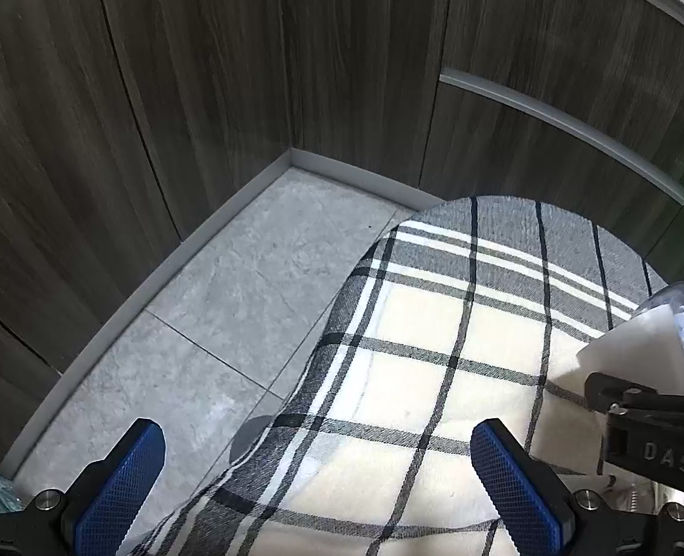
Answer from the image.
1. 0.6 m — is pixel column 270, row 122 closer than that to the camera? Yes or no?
No.
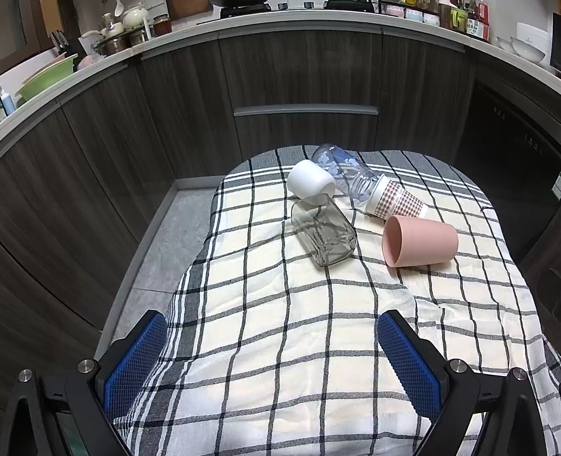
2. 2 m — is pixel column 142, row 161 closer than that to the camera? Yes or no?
Yes.
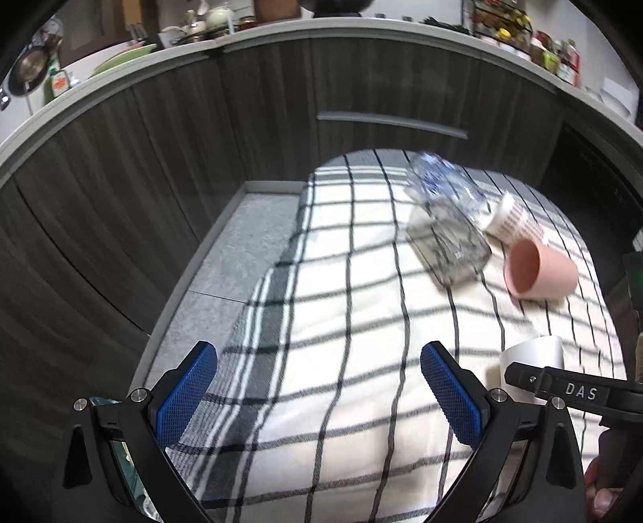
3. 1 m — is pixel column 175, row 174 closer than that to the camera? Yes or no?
Yes.
